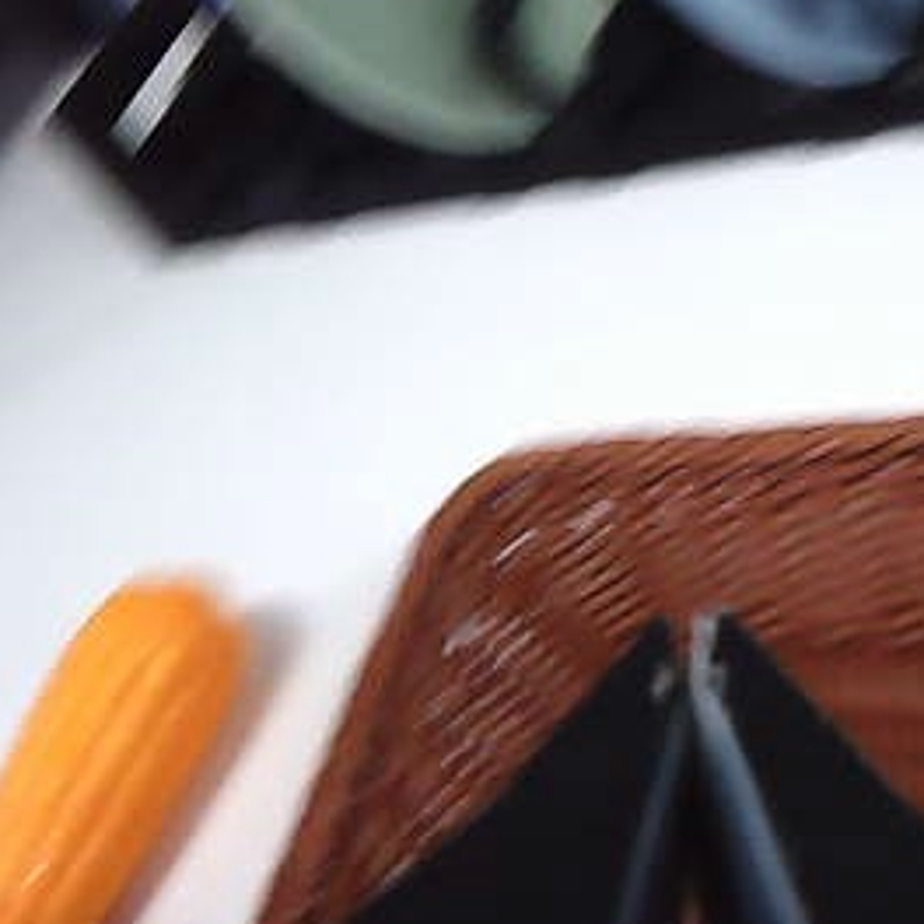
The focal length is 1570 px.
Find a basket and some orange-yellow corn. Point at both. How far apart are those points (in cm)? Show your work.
Basket: at (841, 642), depth ≈ 40.2 cm
Orange-yellow corn: at (89, 768), depth ≈ 43.1 cm
Gap in the image plane ≈ 20.6 cm
Depth gap = 43.1 - 40.2 = 2.9 cm
Total distance = sqrt(gap in the image plane^2 + depth gap^2) = sqrt(20.6^2 + 2.9^2) = 20.8 cm
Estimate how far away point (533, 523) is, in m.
0.414
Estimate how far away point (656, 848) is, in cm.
9.8
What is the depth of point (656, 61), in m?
0.633
